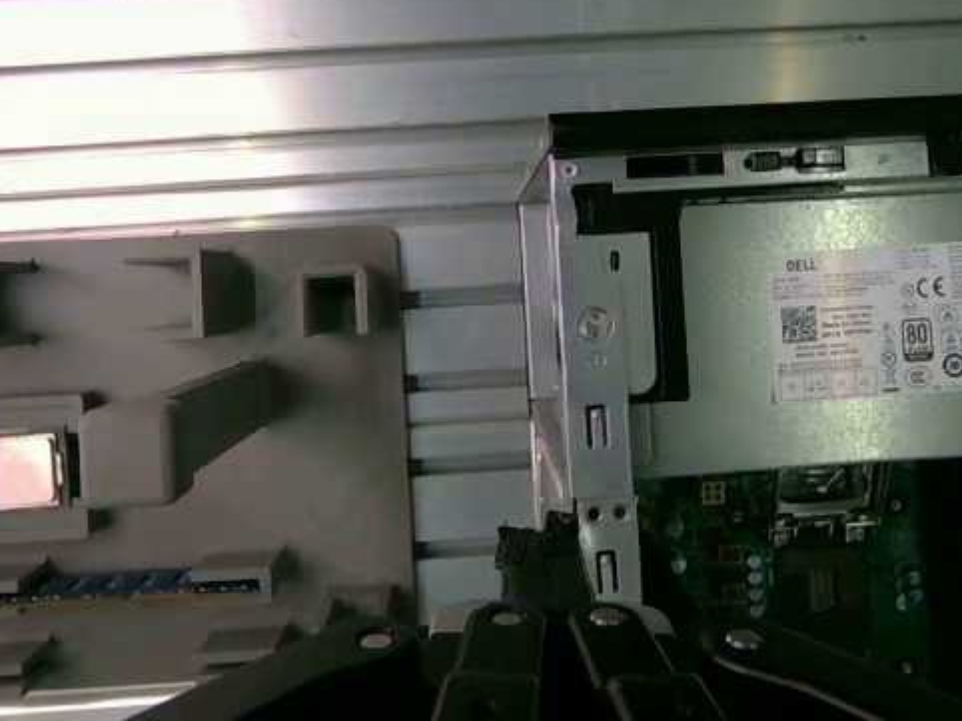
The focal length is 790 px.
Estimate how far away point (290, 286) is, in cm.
37.4
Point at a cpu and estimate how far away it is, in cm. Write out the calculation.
Pixel: (28, 472)
Edge pixels: (24, 434), (24, 508)
Apparent size = 508 - 434 = 74 px
True size: about 3.3 cm
Distance = focal length * true size / apparent size = 790 * 3.3 / 74 = 35.2 cm
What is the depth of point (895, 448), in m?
0.224
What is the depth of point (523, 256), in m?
0.376
